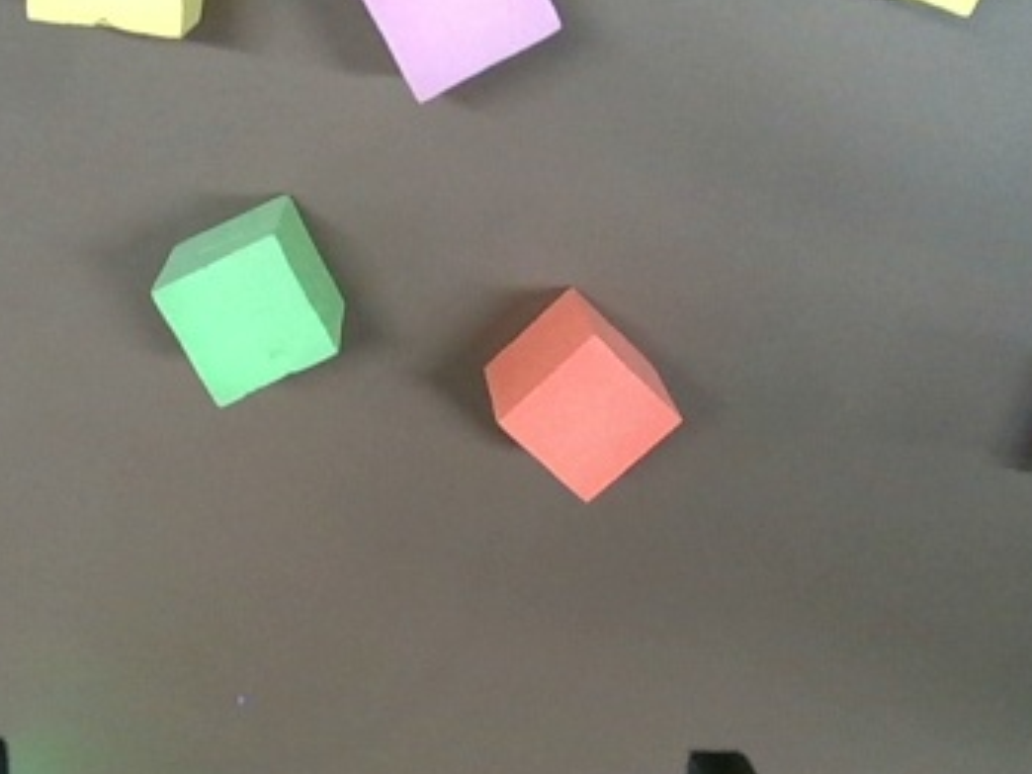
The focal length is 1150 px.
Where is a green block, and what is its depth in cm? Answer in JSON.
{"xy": [250, 301], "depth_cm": 48.5}
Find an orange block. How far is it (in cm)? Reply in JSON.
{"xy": [579, 398], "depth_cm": 50.9}
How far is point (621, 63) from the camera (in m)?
0.51
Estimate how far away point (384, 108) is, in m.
0.51
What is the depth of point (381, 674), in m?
0.64
